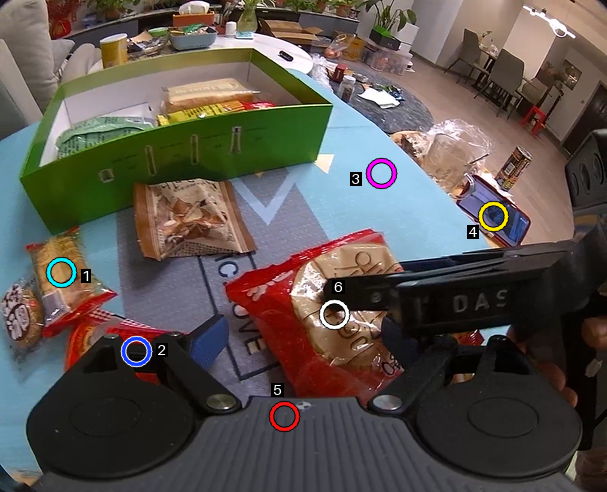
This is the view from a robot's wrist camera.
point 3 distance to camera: 301 millimeters.
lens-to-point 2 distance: 79 millimeters.
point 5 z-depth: 56 millimeters.
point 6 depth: 140 millimeters.
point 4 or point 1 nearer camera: Point 1.
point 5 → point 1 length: 169 millimeters.
